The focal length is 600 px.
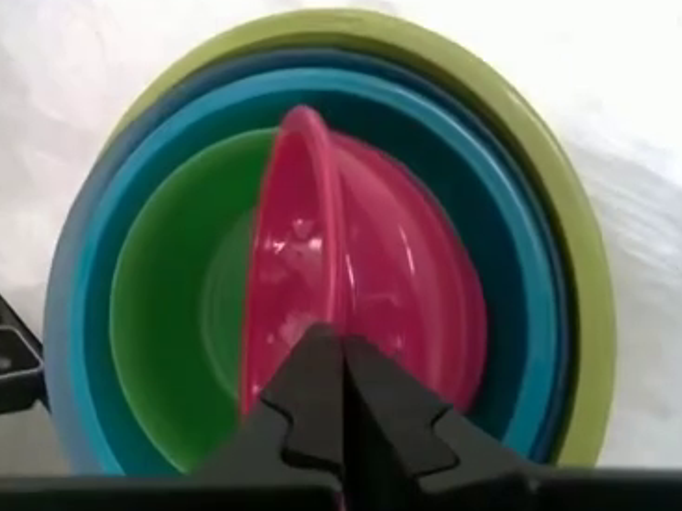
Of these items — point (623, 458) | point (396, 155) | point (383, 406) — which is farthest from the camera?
point (623, 458)

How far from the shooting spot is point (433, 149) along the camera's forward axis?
0.164 meters

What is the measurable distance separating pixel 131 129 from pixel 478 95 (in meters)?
0.110

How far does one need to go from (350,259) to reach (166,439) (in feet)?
0.317

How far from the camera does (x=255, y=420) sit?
6.9 cm

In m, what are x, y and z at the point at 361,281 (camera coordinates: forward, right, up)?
(0.133, 0.004, -0.006)

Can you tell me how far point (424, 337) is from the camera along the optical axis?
0.134m

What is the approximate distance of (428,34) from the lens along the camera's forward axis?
17.0cm

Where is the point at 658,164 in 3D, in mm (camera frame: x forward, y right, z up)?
(221, 110, 32)

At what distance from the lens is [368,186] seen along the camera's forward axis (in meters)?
0.141

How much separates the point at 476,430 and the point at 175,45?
32.1 centimetres

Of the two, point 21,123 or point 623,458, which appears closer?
point 623,458

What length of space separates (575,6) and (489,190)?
0.123 meters

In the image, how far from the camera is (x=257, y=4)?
311mm

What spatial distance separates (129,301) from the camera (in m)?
0.192

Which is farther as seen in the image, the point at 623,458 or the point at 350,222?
the point at 623,458

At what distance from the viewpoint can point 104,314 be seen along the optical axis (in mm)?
192

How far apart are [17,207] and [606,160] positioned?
0.357m

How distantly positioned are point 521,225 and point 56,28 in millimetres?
370

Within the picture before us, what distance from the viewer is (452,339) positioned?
0.457 ft

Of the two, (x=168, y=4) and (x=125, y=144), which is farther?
(x=168, y=4)

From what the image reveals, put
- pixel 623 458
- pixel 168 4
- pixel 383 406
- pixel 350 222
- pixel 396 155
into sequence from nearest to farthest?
pixel 383 406
pixel 350 222
pixel 396 155
pixel 623 458
pixel 168 4

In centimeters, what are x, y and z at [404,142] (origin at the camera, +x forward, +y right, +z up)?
(16.8, 1.7, 3.1)
